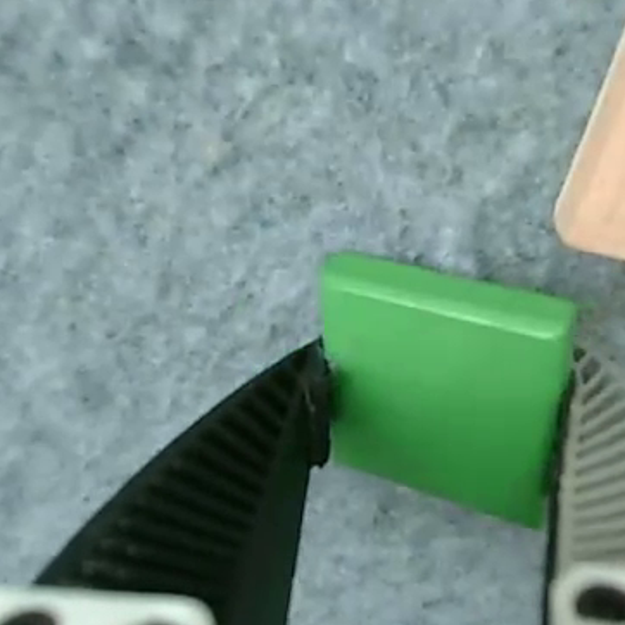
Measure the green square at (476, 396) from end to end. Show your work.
Physical span ≈ 3.3 cm
Edge pixels: (334, 366), (557, 414)
Span in the image = sqrt((557 - 334)^2 + (414 - 366)^2) = 228 px
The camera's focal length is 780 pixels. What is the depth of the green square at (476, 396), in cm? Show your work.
Depth = focal length * physical span / span in the image = 780 * 3.3 / 228 = 11.3 cm
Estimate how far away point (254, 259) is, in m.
0.112
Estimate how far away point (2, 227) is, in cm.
10.8
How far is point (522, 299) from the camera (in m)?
0.105
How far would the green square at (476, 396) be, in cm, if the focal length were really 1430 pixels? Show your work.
Depth = focal length * physical span / span in the image = 1430 * 3.3 / 228 = 20.7 cm
